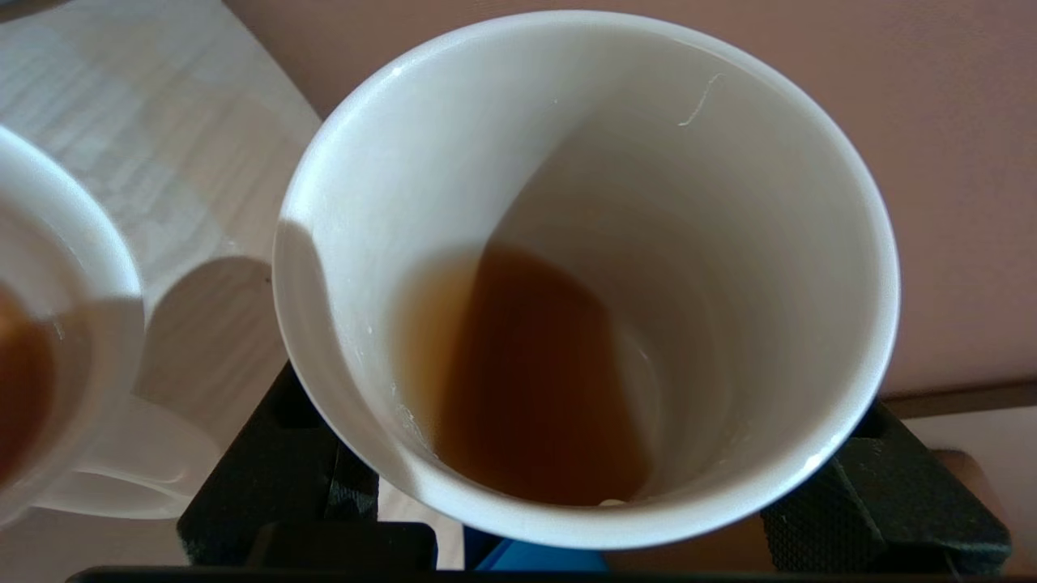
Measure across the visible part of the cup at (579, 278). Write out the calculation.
Physical size ≈ 7.4 cm
Opposite edges: (274, 248), (899, 311)
Size in pixels = √((899 − 274)² + (311 − 248)²) = 628 px
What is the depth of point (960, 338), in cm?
33.1
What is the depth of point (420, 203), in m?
0.091
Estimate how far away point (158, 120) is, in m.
0.211
